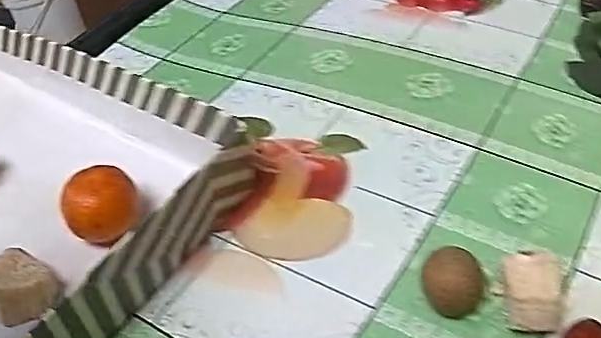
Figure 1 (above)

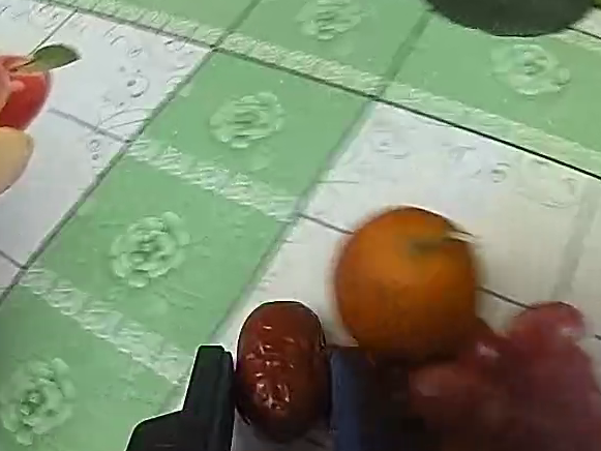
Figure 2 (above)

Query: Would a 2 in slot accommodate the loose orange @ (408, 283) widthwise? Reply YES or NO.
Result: YES.
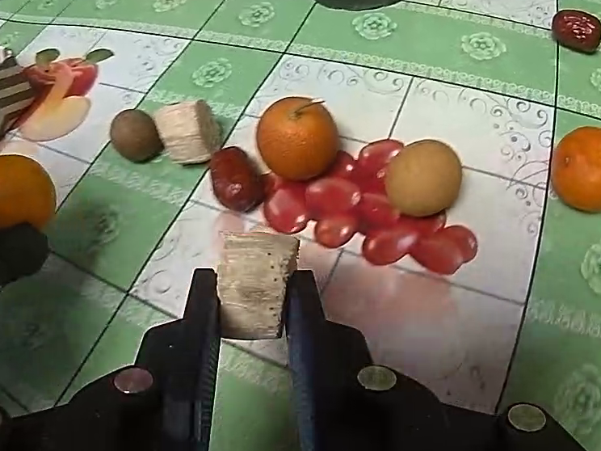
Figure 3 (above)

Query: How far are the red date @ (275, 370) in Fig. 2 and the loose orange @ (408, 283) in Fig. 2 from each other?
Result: About 1.2 in.
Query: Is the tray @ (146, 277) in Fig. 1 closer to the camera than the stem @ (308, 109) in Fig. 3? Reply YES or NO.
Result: NO.
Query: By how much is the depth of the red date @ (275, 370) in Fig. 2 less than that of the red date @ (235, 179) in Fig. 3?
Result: 2.7 in.
